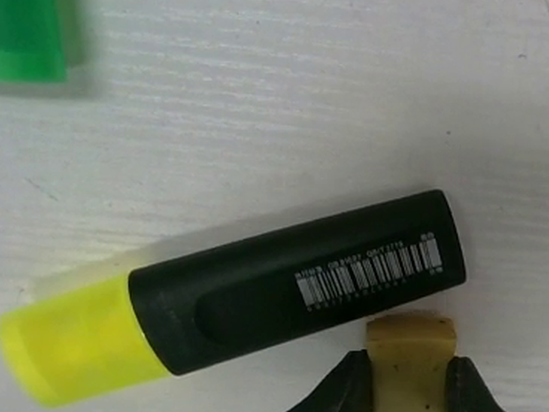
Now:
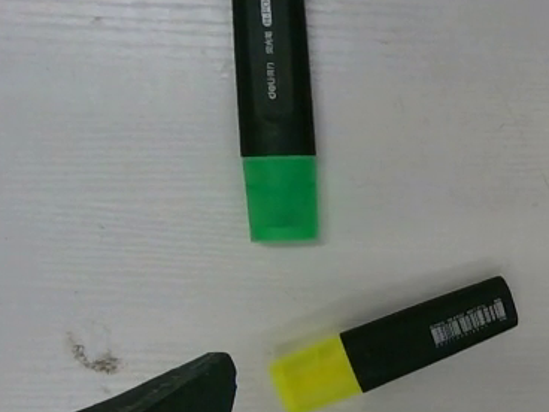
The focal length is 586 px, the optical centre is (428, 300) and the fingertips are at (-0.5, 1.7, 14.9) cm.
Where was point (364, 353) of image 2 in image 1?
[170, 313]
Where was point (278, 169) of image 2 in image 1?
out of view
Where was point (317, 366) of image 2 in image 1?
[83, 327]
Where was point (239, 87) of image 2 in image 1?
out of view
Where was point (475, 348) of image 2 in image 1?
[386, 312]
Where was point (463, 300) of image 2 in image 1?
[360, 231]
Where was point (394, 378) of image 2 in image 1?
[231, 357]
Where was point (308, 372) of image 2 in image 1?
[67, 336]
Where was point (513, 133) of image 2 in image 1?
out of view
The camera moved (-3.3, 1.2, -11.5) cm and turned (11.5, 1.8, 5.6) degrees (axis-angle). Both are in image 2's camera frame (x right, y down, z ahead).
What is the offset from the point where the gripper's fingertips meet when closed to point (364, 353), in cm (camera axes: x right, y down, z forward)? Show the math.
Match in image 1: (170, 313)
Lens distortion: small
Corrected for the turn = (170, 313) rotated by (-11.5, -1.8, -5.6) degrees = (148, 461)
Shift in x = 148 - 364 = -216 px
Pixels from centre = 148 - 428 = -280 px
Depth = (focal length · move right - pixels from centre · move ahead) / shift = (586 · (-3.3) - (-280) · (-11.5)) / (-216) = (-1933.8 - 3220) / (-216) = -5153.8 / (-216) = 23.9 cm
Right of the camera = (x - centre x) · depth / focal length = (364 - 428) · 23.9 / 586 = -2.6 cm
Down from the camera = (y - centre y) · depth / focal length = (353 - 300) · 23.9 / 586 = 2.2 cm
From the fingertips = (right, down, depth) - fingertips = (-2.6, 2.2, 23.9) - (-0.5, 1.7, 14.9) = (-2.1, 0.5, 9.0) cm
Between the fingers? no
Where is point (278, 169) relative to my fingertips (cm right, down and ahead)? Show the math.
Match in image 1: out of view, so can't triangulate
Depth ≈ 21.3 cm
Right of the camera = (x - centre x) · depth / focal length = (278 - 428) · 21.3 / 586 = -5.5 cm
Down from the camera = (y - centre y) · depth / focal length = (169 - 300) · 21.3 / 586 = -4.8 cm
From the fingertips = (right, down, depth) - fingertips = (-5.5, -4.8, 21.3) - (-0.5, 1.7, 14.9) = (-5.0, -6.5, 6.4) cm
Between the fingers? no
